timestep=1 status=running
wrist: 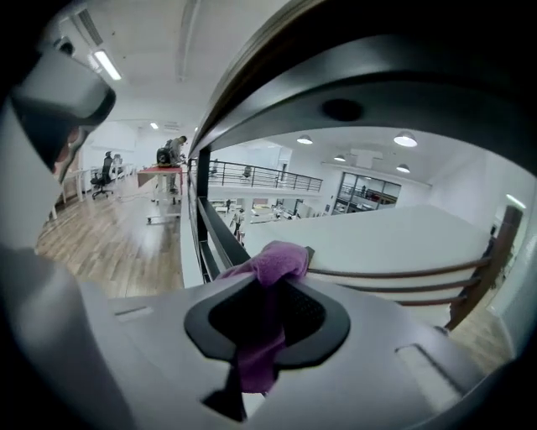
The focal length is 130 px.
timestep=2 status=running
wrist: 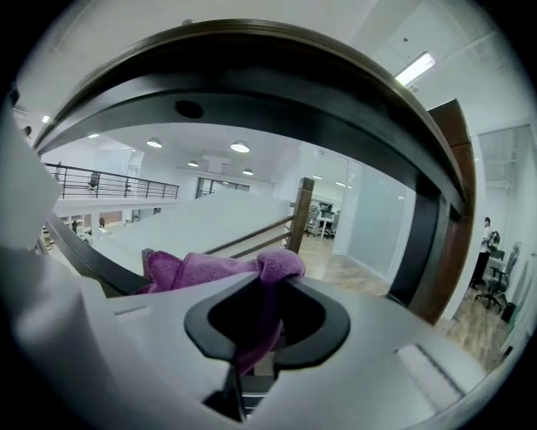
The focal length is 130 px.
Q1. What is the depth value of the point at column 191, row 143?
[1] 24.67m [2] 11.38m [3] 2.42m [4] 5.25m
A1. [4]

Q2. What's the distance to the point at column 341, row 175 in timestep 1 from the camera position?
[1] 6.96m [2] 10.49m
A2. [1]

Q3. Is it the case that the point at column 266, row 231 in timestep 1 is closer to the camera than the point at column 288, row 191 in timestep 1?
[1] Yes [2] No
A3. [1]

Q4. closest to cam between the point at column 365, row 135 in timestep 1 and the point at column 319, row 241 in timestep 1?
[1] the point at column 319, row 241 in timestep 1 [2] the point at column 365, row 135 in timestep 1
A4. [1]

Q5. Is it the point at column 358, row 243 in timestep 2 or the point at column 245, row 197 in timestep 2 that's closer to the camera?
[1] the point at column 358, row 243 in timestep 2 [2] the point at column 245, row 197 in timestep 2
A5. [2]

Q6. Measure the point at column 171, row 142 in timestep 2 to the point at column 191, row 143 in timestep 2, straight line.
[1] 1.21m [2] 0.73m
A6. [1]

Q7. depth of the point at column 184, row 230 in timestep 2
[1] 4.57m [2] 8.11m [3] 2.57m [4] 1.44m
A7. [4]

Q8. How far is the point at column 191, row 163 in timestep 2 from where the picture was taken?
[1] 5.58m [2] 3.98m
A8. [1]

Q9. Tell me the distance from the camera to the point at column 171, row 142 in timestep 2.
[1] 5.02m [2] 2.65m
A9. [1]

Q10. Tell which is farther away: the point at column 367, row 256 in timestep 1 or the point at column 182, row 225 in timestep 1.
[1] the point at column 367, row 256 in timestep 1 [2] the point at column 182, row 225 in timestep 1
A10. [2]

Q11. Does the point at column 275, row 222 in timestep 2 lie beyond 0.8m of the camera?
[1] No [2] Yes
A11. [2]

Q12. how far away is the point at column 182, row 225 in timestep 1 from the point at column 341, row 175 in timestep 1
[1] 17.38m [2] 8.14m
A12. [2]

